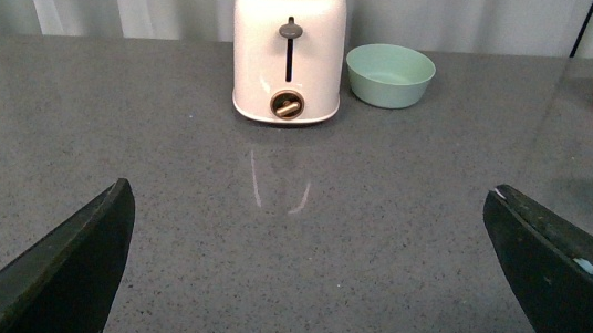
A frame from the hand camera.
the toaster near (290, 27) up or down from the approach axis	down
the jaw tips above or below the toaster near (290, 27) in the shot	below
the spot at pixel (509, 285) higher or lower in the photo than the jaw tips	lower
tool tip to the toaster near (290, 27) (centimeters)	36.1
